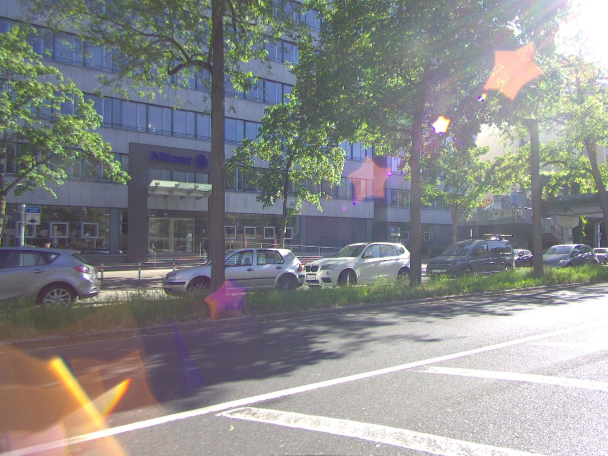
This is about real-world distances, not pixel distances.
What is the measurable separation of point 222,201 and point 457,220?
3261cm

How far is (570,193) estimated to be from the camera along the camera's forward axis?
35819mm

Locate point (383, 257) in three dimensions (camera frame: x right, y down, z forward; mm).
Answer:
(2869, 1032, 13400)

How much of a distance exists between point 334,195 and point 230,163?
51.5ft

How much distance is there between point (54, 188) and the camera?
82.5 feet

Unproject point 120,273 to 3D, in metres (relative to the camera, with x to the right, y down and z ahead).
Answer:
(-9.64, 2.27, 19.97)

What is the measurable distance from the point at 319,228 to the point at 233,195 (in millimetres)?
8728

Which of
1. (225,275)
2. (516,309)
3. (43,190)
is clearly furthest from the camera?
(43,190)

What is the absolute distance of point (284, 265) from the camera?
1121cm

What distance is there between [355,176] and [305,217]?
7.12 meters

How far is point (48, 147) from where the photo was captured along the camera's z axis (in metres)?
15.5

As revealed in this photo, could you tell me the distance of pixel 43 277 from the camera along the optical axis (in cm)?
835

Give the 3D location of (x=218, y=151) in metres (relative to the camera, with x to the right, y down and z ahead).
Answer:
(-1.97, -1.71, 8.75)

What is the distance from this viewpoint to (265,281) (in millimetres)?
10886

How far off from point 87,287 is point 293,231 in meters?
25.8

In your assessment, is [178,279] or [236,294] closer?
[236,294]

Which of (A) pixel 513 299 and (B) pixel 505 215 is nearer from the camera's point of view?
(A) pixel 513 299

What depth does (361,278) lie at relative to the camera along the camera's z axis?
1251 centimetres

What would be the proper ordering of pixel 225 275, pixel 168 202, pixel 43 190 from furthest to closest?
1. pixel 168 202
2. pixel 43 190
3. pixel 225 275

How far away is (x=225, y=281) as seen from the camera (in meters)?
10.3

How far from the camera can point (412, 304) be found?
9344 mm

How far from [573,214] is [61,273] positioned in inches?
1829
